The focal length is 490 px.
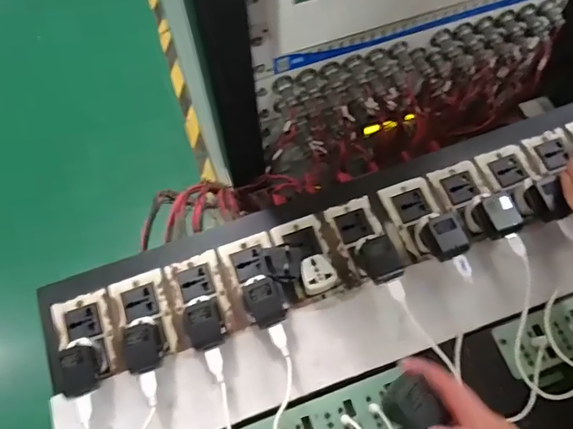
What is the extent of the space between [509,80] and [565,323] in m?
0.381

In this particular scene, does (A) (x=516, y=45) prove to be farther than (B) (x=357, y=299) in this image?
Yes

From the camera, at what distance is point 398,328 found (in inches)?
22.31

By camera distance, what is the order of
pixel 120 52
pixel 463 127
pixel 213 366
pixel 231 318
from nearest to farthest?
1. pixel 213 366
2. pixel 231 318
3. pixel 463 127
4. pixel 120 52

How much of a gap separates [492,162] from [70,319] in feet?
1.880

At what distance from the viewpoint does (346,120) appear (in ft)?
2.303

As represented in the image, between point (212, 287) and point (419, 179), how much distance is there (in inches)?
11.93

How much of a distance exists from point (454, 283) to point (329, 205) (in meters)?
0.183

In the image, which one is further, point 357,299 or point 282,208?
point 282,208

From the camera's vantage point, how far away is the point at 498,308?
56.5cm

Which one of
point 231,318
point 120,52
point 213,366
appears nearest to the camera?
point 213,366

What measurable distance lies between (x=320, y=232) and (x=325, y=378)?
17.9cm

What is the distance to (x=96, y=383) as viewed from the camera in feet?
1.745

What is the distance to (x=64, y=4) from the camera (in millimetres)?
1420

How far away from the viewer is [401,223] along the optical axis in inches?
24.73

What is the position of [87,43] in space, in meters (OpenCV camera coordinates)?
(-0.586, -0.505, 1.458)

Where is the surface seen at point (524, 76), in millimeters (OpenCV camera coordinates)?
(372, -215, 771)

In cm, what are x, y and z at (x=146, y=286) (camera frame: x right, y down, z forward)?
(-17.0, 8.7, 59.8)

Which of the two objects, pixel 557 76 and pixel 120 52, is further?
pixel 120 52

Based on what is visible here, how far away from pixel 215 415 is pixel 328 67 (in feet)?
1.506

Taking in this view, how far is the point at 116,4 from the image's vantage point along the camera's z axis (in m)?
1.492

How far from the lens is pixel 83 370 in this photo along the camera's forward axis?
522 millimetres

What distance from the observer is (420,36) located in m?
0.694
